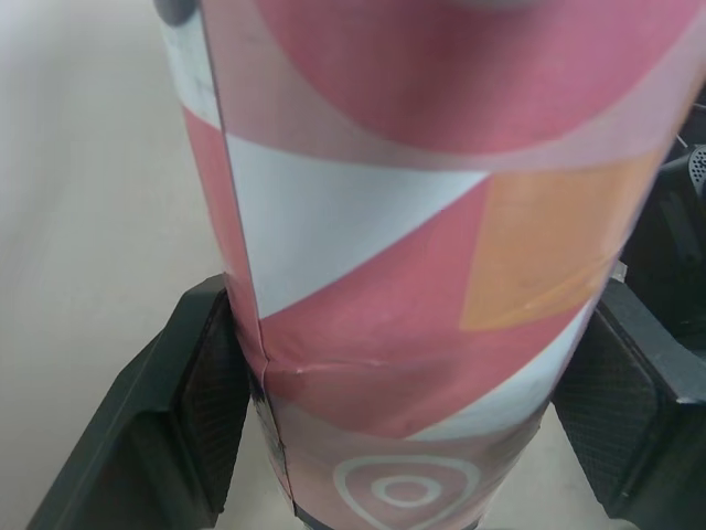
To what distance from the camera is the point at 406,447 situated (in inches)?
2.40

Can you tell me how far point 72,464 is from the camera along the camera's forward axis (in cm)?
5.3

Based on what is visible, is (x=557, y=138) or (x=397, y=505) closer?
(x=557, y=138)

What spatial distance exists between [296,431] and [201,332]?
2.0 centimetres

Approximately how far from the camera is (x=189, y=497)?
0.06 metres

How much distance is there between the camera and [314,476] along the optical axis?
0.228 feet

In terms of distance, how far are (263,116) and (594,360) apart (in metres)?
0.06

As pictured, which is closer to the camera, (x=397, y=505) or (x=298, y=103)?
(x=298, y=103)

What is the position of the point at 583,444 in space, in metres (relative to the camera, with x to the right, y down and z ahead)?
(0.036, 0.028, 0.068)

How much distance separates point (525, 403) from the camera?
0.203 ft

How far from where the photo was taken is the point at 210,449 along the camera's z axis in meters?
0.06

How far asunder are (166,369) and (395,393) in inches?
1.23

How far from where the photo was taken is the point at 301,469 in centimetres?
7.1

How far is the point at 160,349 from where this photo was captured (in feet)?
0.20

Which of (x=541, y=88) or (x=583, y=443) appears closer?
(x=541, y=88)

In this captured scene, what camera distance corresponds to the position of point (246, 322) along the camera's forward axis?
6.2 centimetres

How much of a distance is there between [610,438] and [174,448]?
0.06 meters

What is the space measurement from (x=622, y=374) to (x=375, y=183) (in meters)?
0.04

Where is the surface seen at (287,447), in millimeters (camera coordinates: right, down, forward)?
(-11, 29, 69)

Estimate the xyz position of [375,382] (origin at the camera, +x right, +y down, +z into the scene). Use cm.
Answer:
(0.3, 1.5, 5.6)
